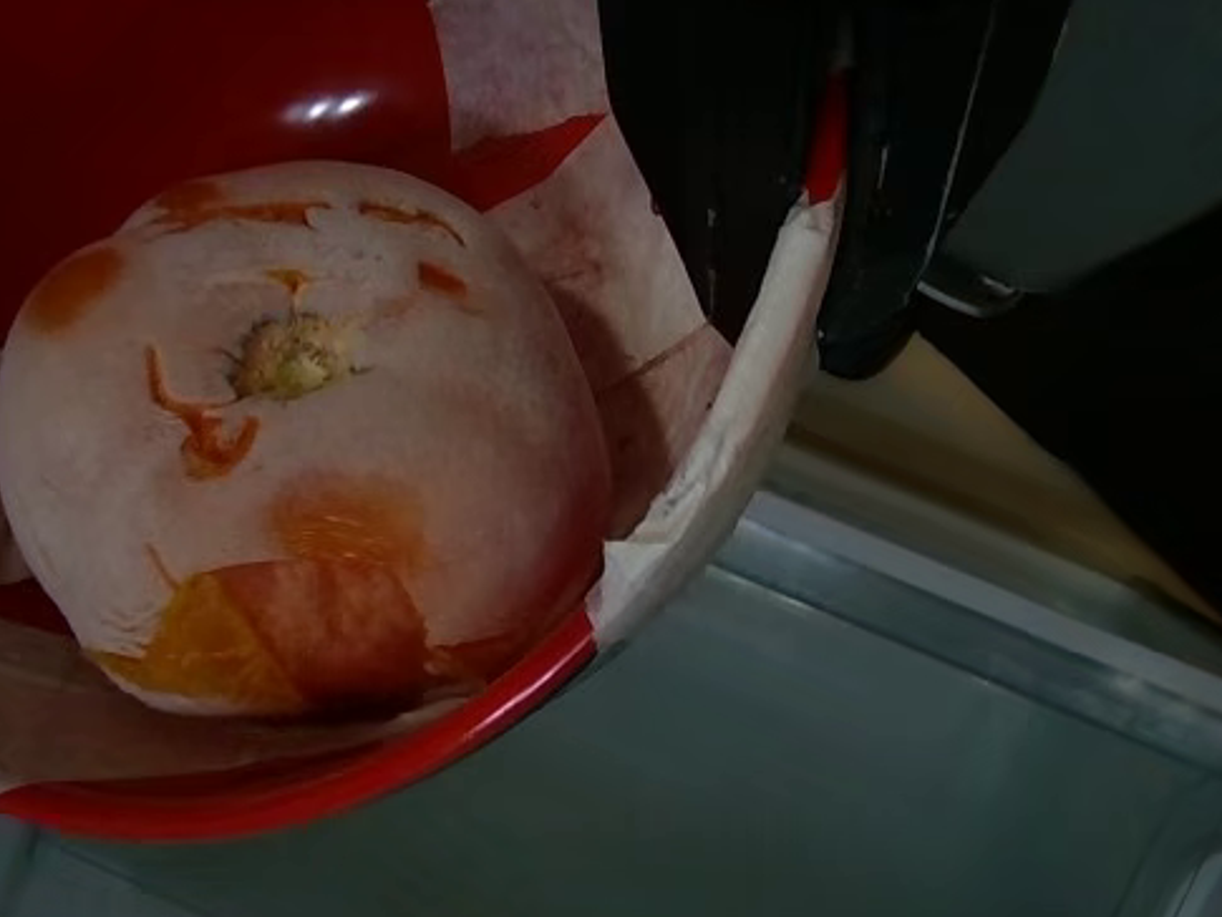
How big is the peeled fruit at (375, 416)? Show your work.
True size ≈ 6.2 cm
Edges: (18, 536), (573, 351)
Apparent size = √((573 - 18)² + (536 - 351)²) = 585 px
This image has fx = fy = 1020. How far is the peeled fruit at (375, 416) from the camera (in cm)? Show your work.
Distance from the camera = focal length · true size / apparent size = 1020 · 6.2 / 585 = 10.8 cm
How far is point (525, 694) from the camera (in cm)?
8.5
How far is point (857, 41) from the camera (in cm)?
6.5
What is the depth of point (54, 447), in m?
0.11
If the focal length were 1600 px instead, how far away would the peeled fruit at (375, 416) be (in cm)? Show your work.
Distance from the camera = focal length · true size / apparent size = 1600 · 6.2 / 585 = 17.0 cm
